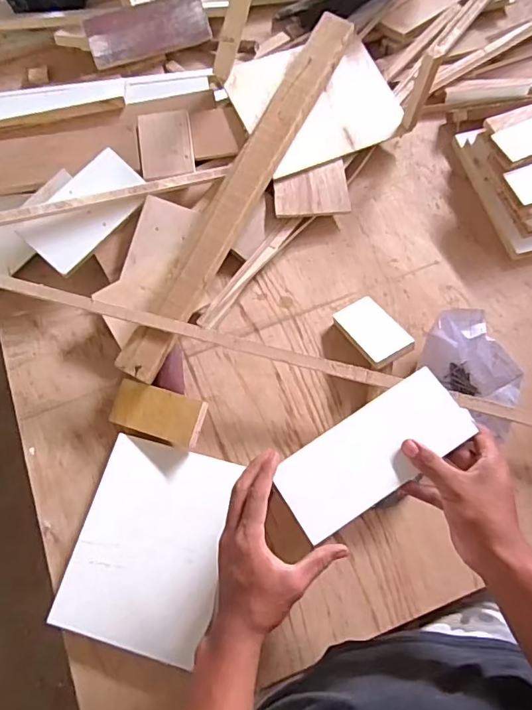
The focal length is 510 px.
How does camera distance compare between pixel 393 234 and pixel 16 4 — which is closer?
pixel 393 234

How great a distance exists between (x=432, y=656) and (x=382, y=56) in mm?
964

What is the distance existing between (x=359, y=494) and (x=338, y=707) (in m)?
0.182

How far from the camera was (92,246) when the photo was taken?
773 millimetres

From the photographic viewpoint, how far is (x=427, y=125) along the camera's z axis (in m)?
0.909

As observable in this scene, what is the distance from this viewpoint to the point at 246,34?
1.002m

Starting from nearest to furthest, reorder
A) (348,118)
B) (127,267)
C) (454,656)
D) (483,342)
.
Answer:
(454,656), (483,342), (127,267), (348,118)

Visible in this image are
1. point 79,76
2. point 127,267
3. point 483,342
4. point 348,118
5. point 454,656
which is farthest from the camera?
point 79,76

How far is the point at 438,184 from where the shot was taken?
84.8 centimetres

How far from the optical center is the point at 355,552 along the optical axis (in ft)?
2.112

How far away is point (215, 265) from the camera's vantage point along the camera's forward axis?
0.736 metres

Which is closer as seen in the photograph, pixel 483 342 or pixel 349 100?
pixel 483 342

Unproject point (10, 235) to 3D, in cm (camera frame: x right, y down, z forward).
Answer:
(-39.6, -18.5, 78.6)

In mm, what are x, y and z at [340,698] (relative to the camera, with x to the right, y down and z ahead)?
(66, 304, 448)

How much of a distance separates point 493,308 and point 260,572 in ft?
1.751

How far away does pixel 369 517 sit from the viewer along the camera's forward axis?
657 millimetres

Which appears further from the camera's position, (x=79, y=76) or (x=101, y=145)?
(x=79, y=76)

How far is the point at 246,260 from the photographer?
0.795 meters

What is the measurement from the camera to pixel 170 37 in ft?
3.136

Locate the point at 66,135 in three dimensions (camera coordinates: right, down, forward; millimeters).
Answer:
(-321, -353, 815)

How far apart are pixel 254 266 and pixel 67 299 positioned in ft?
0.921

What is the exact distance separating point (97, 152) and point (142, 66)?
282 mm

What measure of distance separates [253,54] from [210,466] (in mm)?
774
